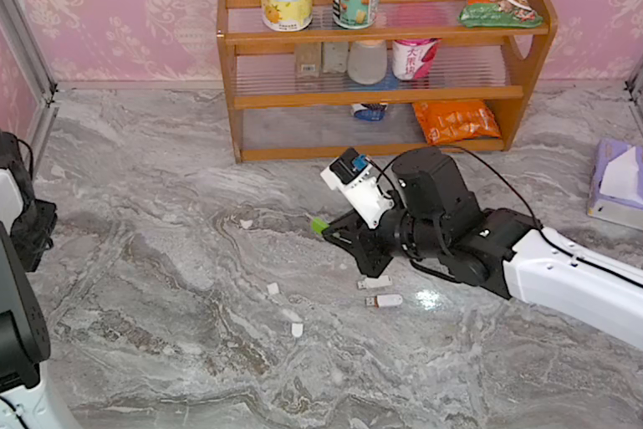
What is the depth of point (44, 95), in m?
1.260
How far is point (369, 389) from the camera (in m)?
0.863
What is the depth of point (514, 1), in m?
0.887
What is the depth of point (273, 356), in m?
0.892
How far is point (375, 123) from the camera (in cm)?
115.8
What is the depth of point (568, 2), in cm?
111.1
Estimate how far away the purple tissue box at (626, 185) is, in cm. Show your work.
Edge pixels: (621, 226), (632, 144)
Real span ~ 13.6 cm
Span in the image = sqrt((632 - 621)**2 + (226 - 144)**2) = 83 px
Focal length ~ 620 px
Depth = focal length * real span / span in the image = 620 * 13.6 / 83 = 101.6 cm
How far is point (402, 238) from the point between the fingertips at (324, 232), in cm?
14.5
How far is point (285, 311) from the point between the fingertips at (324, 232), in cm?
18.2
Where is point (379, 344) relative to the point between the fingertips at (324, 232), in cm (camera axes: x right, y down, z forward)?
8.1, 17.2, 7.7
